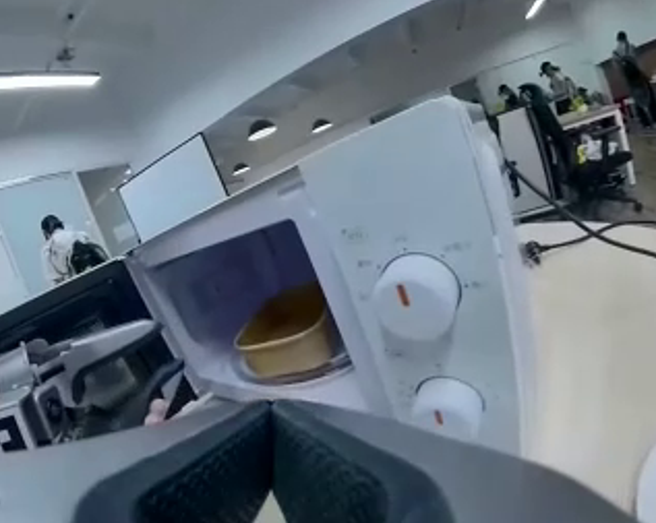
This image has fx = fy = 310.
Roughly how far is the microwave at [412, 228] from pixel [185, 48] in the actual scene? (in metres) Approximately 3.781 metres.
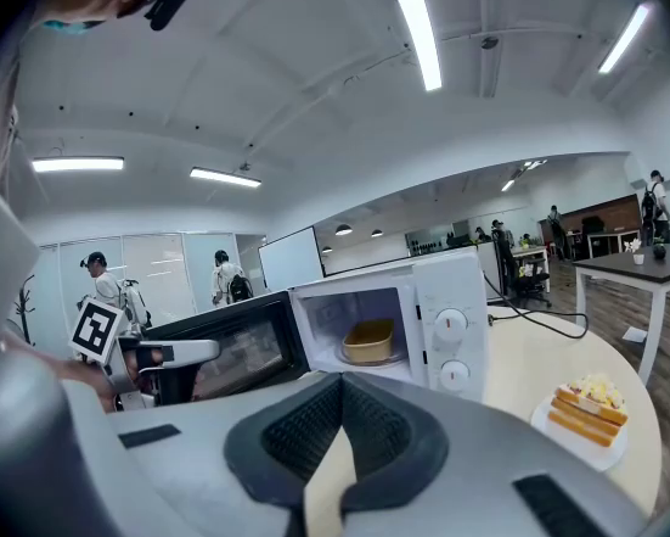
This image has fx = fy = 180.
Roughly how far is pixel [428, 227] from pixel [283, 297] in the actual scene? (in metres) Approximately 3.881 metres.
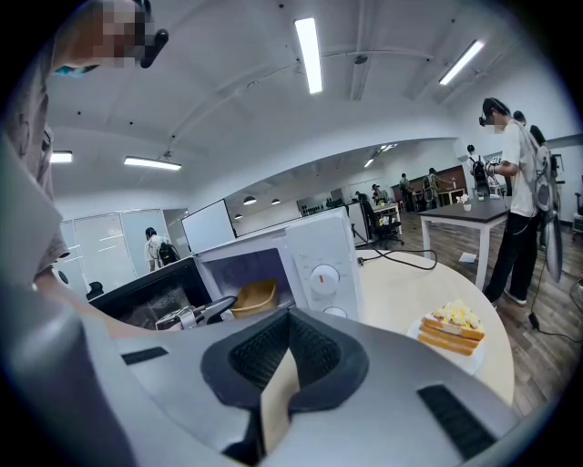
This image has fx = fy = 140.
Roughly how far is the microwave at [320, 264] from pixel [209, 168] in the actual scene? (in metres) Approximately 3.996 metres.
